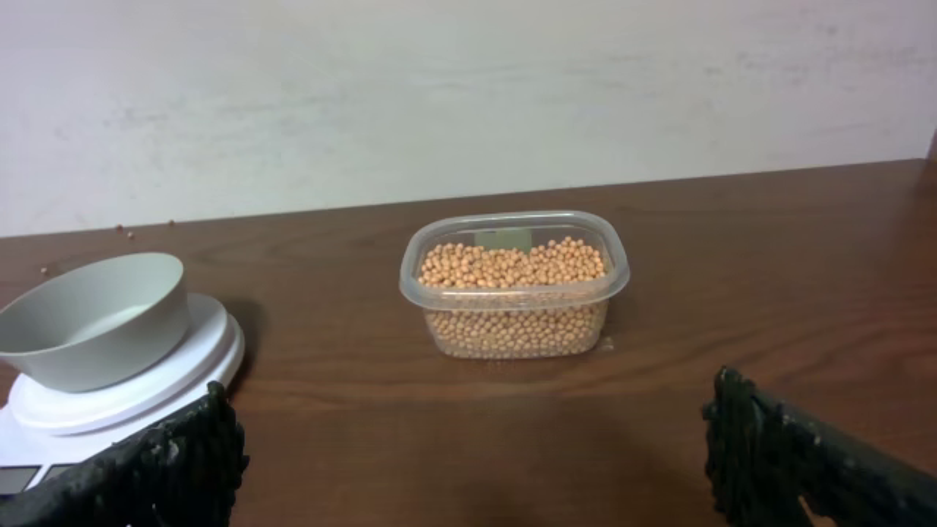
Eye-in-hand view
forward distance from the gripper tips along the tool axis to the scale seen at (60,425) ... 15.0 centimetres
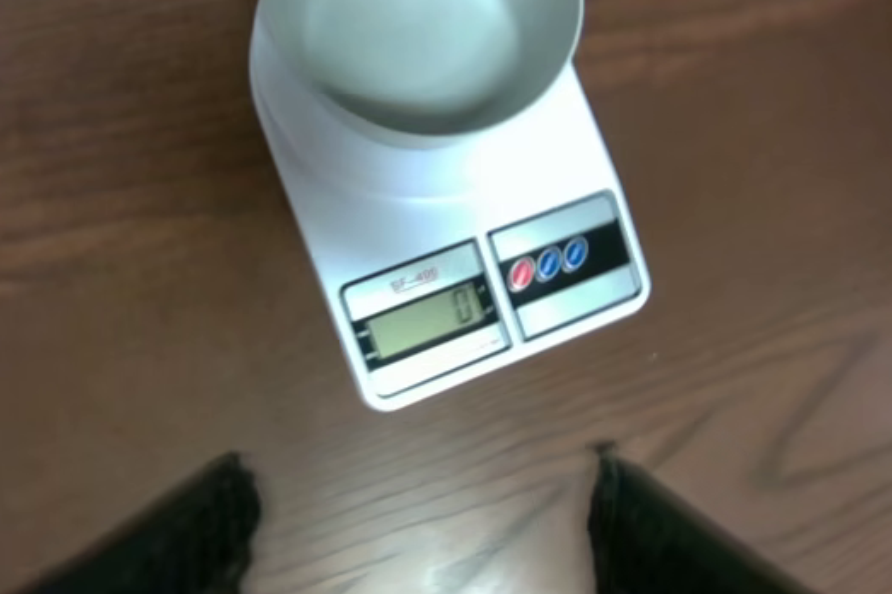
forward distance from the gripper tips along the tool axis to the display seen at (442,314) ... 15.5 centimetres
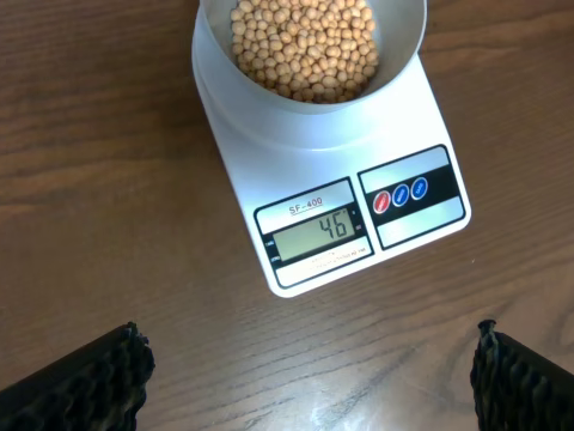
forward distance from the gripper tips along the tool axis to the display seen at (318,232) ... 15.4 centimetres
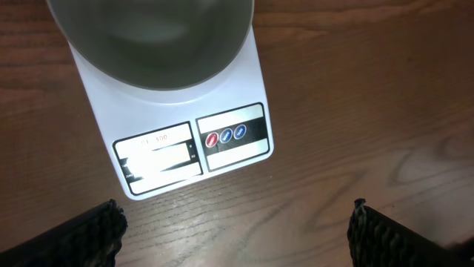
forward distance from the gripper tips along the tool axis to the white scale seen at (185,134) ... 12.7 centimetres
